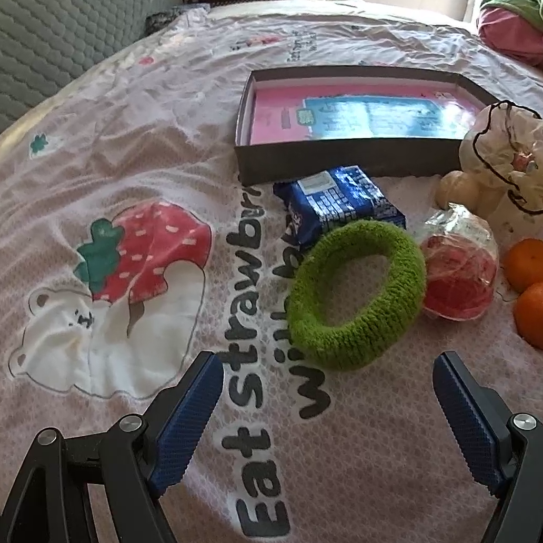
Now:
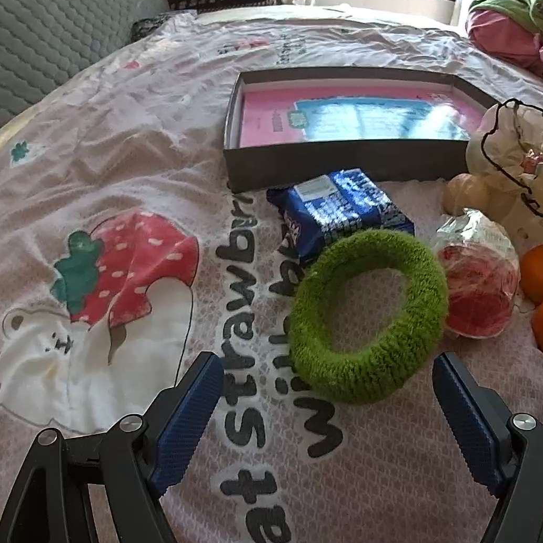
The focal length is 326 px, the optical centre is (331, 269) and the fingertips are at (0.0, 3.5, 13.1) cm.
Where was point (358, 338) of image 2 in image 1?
[349, 317]
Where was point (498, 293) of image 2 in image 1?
[474, 279]
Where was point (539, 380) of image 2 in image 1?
[515, 363]
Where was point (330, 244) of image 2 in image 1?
[326, 233]
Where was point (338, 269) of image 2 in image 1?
[333, 255]
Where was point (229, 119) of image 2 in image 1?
[240, 117]
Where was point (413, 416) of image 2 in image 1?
[395, 387]
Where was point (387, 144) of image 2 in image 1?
[386, 142]
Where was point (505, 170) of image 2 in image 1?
[494, 168]
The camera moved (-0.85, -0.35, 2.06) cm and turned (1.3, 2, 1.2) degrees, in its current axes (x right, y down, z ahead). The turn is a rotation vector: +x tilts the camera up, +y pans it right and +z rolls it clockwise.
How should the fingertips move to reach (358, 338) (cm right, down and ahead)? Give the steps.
In image 1: (349, 317)
Lens distortion: small
With the camera's turn undone = (349, 317) rotated by (-1.3, -2, -1.2) degrees = (339, 324)
Parallax in x = 339 - 358 = -19 px
Pixels from centre = 339 - 331 = 8 px
Depth = (focal length · move right - pixels from centre · move ahead) / parallax = (326 · (-0.85) - 8 · 2.06) / (-19) = (-277.1 - 16.48) / (-19) = -293.58 / (-19) = 15.5 cm
Right of the camera = (x - centre x) · depth / focal length = (358 - 331) · 15.5 / 326 = 1.3 cm
Down from the camera = (y - centre y) · depth / focal length = (338 - 269) · 15.5 / 326 = 3.3 cm
From the fingertips = (right, down, depth) - fingertips = (1.3, 3.3, 15.5) - (0.0, 3.5, 13.1) = (1.3, -0.2, 2.4) cm
Is that point where the fingertips would close? no
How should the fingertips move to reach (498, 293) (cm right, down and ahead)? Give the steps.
In image 1: (474, 279)
Lens distortion: too large to triangulate
Depth by eye ≈ 12.8 cm
Right of the camera ≈ 7.3 cm
Down from the camera ≈ 1.0 cm
From the fingertips = (right, down, depth) - fingertips = (7.3, 1.0, 12.8) - (0.0, 3.5, 13.1) = (7.3, -2.5, -0.3) cm
Is that point where the fingertips would close? no
